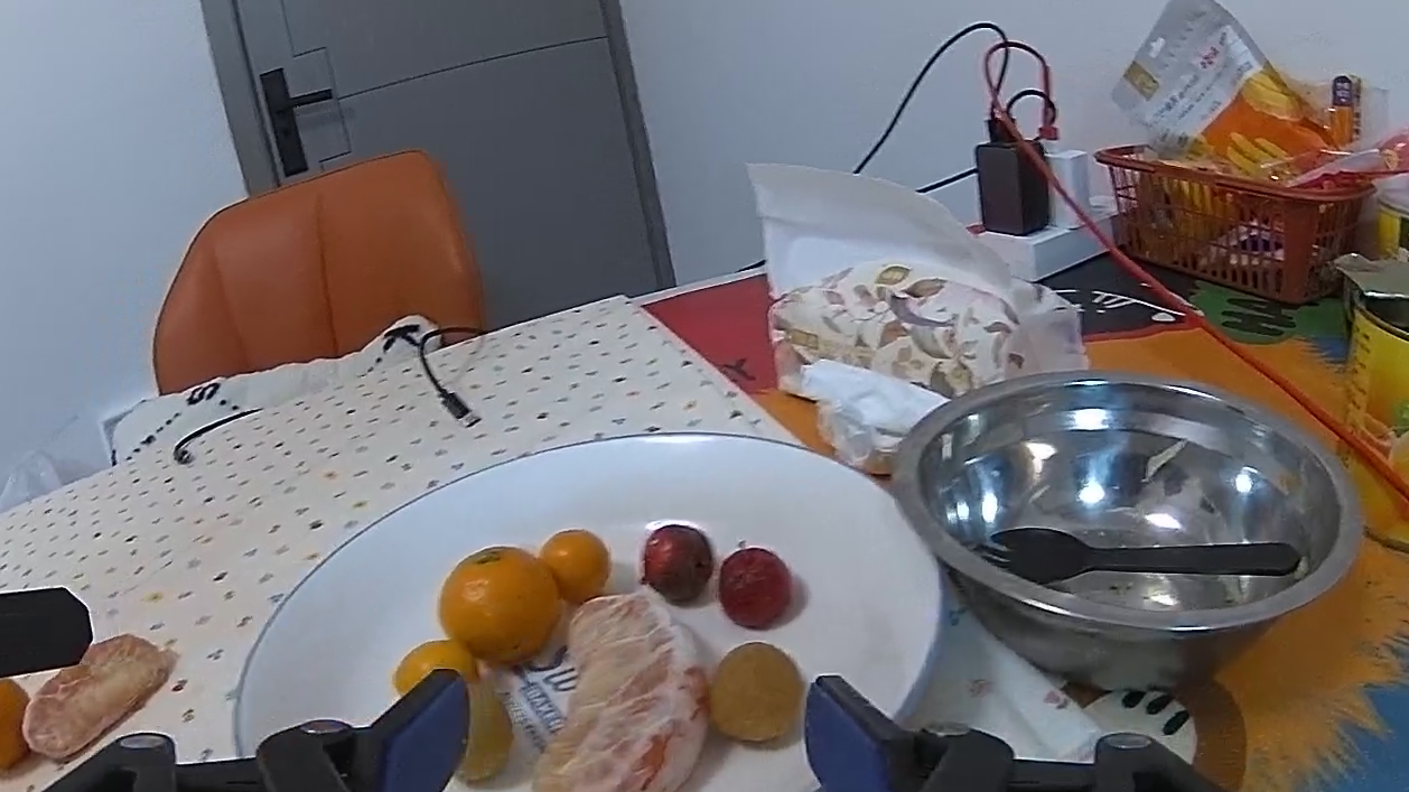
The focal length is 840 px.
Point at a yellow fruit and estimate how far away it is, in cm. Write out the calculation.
Location: (758, 693)
Edge pixels: (757, 642), (757, 744)
Apparent span = 744 - 642 = 102 px
Physical span ≈ 2.7 cm
Depth = focal length · physical span / apparent span = 840 · 2.7 / 102 = 22.2 cm
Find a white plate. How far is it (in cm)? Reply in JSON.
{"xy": [857, 557], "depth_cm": 24.6}
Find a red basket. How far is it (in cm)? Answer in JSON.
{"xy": [1226, 221], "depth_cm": 44.7}
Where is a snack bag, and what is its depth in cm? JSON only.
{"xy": [890, 333], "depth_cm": 35.6}
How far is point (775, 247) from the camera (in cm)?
39.9
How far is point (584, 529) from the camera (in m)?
0.311
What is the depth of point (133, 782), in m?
0.074
